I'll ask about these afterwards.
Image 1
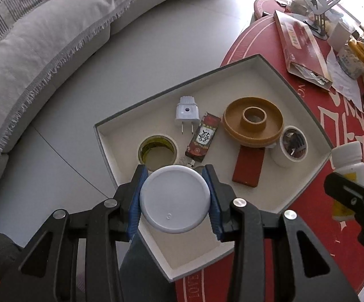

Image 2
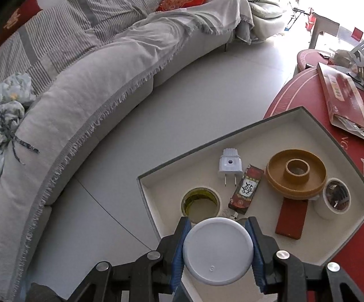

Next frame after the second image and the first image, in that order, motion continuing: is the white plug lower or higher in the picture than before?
higher
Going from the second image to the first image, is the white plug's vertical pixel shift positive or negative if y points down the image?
negative
